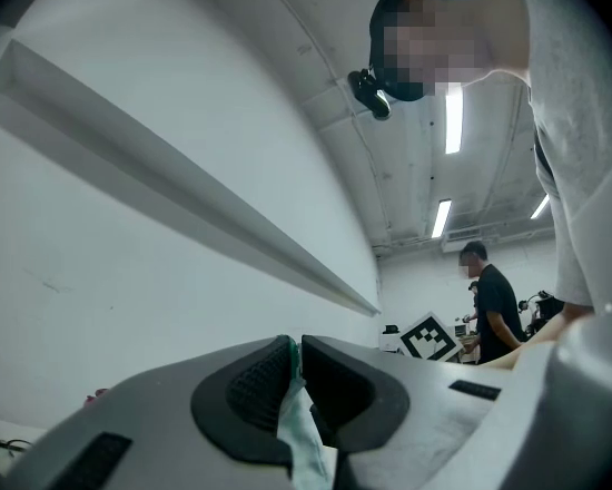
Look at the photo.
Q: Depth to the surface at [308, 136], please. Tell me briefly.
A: Somewhere near 4.9 feet.
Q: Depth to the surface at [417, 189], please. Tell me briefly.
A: Somewhere near 9.4 feet.
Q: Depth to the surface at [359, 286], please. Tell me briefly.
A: Somewhere near 6.7 feet.
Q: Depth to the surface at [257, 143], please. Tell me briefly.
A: Somewhere near 2.4 feet.
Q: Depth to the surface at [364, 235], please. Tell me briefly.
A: Somewhere near 11.0 feet.
